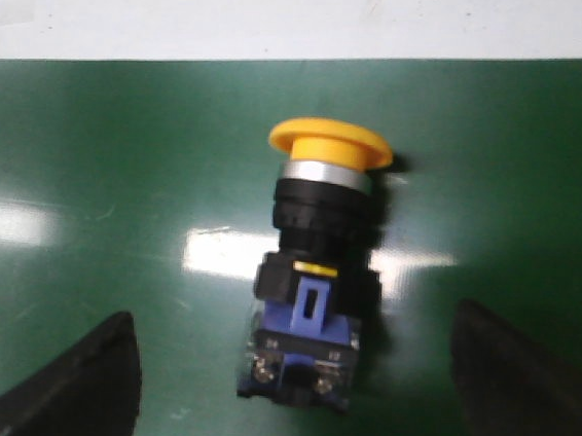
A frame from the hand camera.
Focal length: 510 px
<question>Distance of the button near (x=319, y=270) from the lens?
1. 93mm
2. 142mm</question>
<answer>2</answer>
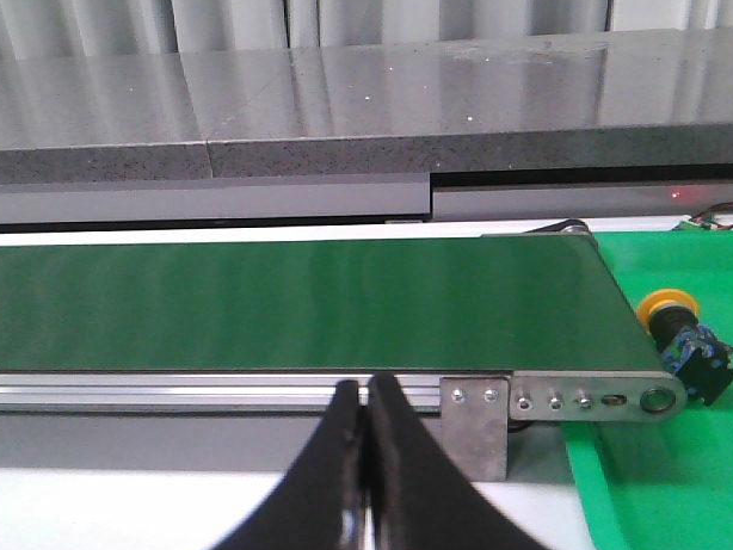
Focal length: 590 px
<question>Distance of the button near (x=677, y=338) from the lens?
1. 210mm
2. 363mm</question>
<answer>2</answer>
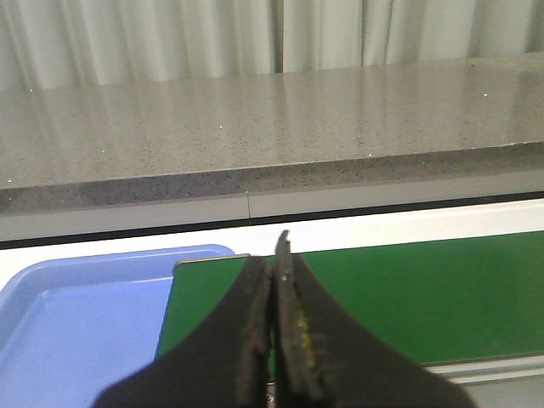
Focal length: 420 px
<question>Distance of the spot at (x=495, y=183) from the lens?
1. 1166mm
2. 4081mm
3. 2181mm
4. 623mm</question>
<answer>4</answer>
